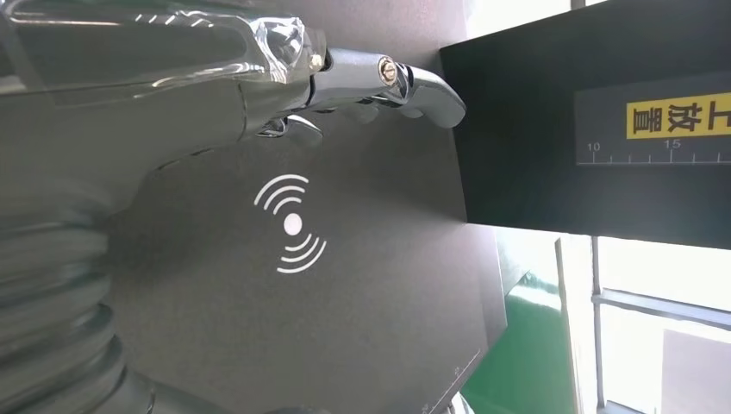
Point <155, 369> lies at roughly 14 cm from the camera.
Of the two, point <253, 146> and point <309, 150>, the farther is point <309, 150>.
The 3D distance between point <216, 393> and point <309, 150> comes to 12 cm.
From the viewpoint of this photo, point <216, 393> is 16 cm away.
